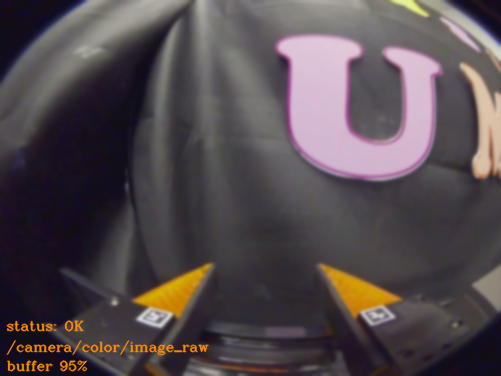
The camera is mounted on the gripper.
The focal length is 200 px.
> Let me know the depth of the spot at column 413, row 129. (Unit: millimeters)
Approx. 245 mm
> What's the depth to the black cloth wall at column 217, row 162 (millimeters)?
Approx. 330 mm
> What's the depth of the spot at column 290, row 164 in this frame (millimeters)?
Approx. 314 mm
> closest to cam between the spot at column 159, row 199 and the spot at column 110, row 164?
The spot at column 110, row 164
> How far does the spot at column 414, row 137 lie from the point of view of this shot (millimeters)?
Approx. 249 mm
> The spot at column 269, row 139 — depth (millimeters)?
Approx. 312 mm
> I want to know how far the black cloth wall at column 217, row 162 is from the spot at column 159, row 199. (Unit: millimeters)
Approx. 121 mm
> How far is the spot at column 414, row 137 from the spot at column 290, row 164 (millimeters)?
Approx. 232 mm
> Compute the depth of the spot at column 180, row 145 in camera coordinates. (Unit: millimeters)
Approx. 311 mm
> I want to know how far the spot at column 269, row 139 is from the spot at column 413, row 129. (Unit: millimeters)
Approx. 259 mm
